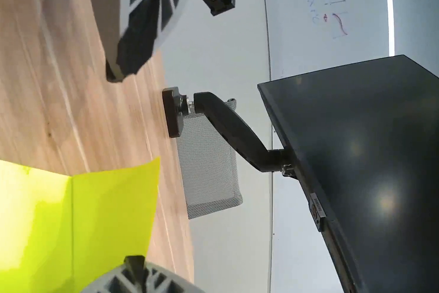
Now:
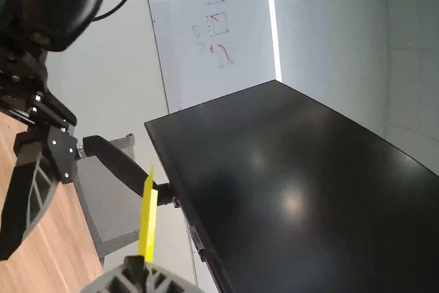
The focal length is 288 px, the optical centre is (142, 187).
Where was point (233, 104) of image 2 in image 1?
[358, 74]
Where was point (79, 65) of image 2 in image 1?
[181, 27]
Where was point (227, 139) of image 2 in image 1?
[353, 109]
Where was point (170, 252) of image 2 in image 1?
[250, 230]
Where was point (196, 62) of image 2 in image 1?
[306, 31]
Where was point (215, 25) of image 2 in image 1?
out of view
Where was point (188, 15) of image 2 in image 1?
out of view
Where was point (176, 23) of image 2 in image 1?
out of view
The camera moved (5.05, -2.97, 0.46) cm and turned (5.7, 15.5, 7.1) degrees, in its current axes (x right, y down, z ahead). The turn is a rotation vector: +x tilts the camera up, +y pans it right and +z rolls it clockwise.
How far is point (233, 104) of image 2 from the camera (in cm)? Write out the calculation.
Match in image 1: (358, 74)
Lens distortion: too large to triangulate
Estimated depth ≈ 67.3 cm
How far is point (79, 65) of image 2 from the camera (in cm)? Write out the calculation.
Match in image 1: (181, 27)
Lens distortion: too large to triangulate
Estimated depth ≈ 179.8 cm
